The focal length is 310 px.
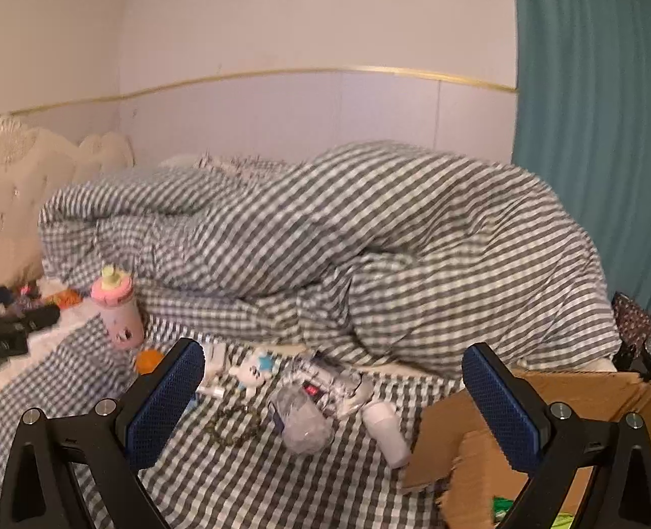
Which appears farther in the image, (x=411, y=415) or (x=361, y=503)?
(x=411, y=415)

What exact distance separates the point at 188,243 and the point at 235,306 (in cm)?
14.5

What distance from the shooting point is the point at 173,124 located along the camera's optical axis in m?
1.38

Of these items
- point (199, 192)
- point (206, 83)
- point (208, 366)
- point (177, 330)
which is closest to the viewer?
point (208, 366)

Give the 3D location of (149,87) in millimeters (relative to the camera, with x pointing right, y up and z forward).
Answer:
(-991, 970, 1322)

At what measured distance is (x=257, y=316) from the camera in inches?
21.30

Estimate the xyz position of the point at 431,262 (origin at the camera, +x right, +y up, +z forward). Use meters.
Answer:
(0.153, 0.003, 0.433)

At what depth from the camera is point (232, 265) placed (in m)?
0.49

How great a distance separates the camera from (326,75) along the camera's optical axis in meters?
1.12

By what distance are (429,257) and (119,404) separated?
42.8cm

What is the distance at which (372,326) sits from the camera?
0.46m

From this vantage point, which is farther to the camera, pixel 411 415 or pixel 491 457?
pixel 411 415

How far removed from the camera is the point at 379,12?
94.0cm

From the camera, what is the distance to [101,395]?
0.39 metres

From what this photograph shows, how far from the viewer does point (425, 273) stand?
0.43 meters

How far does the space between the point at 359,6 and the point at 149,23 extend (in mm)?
1193

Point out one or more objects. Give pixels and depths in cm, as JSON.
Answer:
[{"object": "small white plush toy", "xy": [254, 370], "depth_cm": 44.7}]

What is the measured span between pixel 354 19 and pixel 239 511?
58.53 inches
